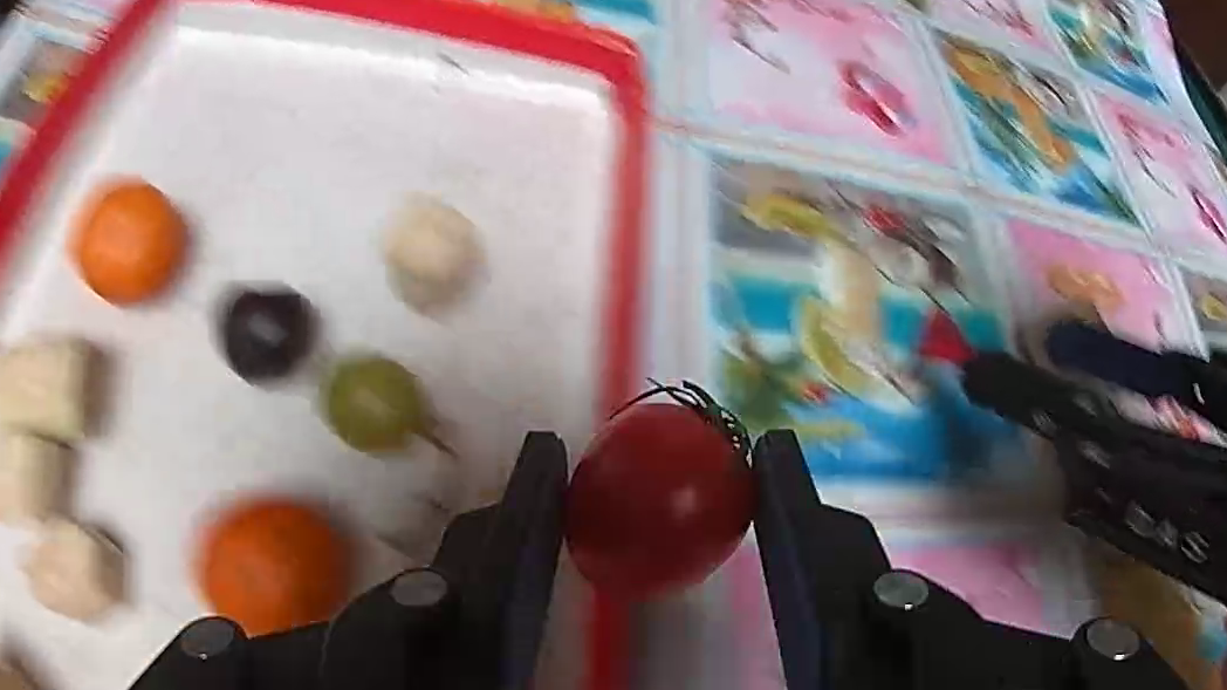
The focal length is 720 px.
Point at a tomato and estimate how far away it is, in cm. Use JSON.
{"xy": [663, 497], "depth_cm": 10.6}
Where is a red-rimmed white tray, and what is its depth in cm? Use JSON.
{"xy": [286, 106], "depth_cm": 22.8}
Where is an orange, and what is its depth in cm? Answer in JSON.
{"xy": [129, 238], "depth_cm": 15.7}
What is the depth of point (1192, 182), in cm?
39.8
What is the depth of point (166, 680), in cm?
5.5
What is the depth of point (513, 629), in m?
0.074
